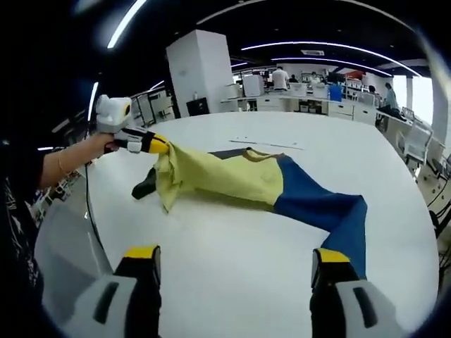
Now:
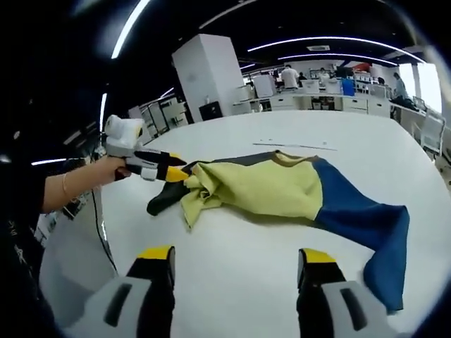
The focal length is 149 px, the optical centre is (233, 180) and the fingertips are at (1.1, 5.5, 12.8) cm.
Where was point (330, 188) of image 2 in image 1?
[290, 180]
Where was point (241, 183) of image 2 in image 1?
[211, 172]
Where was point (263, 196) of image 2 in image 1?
[231, 184]
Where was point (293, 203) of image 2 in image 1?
[256, 191]
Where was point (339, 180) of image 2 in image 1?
[299, 174]
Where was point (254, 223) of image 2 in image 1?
[221, 206]
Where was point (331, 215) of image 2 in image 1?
[289, 201]
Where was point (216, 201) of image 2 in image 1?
[191, 187]
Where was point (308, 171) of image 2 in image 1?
[272, 166]
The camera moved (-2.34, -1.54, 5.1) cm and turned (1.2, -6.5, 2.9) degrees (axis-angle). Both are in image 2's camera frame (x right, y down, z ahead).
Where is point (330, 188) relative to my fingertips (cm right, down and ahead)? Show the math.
Same point in image 1: (290, 180)
Lens distortion: too large to triangulate
Depth by eye ≈ 24.1 cm
Right of the camera ≈ 18.5 cm
Down from the camera ≈ 1.6 cm
From the fingertips = (right, down, depth) - fingertips = (18.5, 1.6, 24.1) - (1.1, 5.5, 12.8) = (17.4, -3.9, 11.3) cm
Is that point where the fingertips would close? no
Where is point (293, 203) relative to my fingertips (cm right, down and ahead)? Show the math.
Same point in image 1: (256, 191)
Lens distortion: too large to triangulate
Depth by eye ≈ 23.6 cm
Right of the camera ≈ 10.2 cm
Down from the camera ≈ 4.0 cm
From the fingertips = (right, down, depth) - fingertips = (10.2, 4.0, 23.6) - (1.1, 5.5, 12.8) = (9.1, -1.5, 10.8) cm
Is that point where the fingertips would close? no
